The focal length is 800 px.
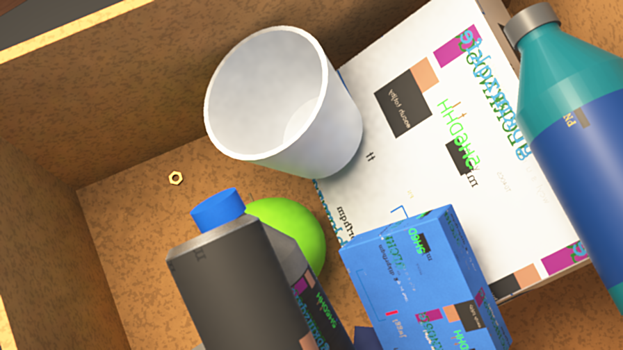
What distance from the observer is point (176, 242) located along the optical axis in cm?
62.7

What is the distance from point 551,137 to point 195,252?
198 millimetres

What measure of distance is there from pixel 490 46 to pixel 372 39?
0.130 m

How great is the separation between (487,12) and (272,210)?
0.196 metres

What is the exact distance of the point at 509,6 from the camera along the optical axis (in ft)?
2.168

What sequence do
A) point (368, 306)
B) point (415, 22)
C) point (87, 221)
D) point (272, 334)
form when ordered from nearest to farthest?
point (272, 334), point (368, 306), point (415, 22), point (87, 221)

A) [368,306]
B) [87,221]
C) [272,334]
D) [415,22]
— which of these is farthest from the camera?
[87,221]

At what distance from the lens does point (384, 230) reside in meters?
0.486

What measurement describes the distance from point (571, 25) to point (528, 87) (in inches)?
5.84

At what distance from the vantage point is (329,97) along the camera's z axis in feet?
1.583

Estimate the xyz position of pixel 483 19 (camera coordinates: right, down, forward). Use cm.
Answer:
(10.9, -9.9, 50.5)

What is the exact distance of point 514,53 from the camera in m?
0.517

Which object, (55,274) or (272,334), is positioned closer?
(272,334)

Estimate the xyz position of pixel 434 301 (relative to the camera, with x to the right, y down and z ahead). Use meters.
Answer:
(0.073, 0.075, 0.472)

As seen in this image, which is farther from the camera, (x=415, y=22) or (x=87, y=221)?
(x=87, y=221)

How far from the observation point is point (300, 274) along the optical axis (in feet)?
1.493

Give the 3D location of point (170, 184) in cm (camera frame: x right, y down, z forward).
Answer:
(-11.4, 0.8, 64.1)

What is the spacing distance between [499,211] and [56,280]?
28.1cm

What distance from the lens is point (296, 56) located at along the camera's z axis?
532mm

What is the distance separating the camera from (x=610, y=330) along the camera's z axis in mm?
587

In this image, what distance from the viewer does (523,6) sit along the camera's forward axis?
0.633 meters

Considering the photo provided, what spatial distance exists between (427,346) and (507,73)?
175 mm

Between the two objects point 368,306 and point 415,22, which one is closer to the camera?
point 368,306
